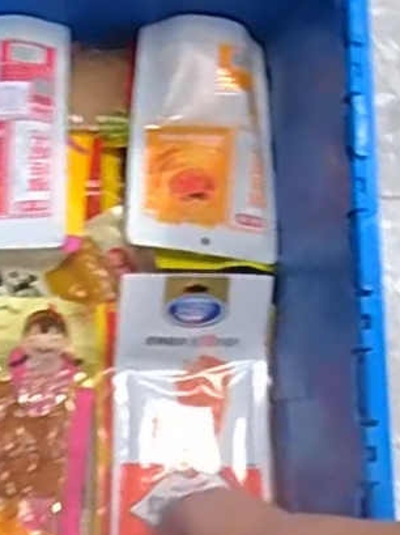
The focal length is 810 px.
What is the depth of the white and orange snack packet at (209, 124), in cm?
78.4
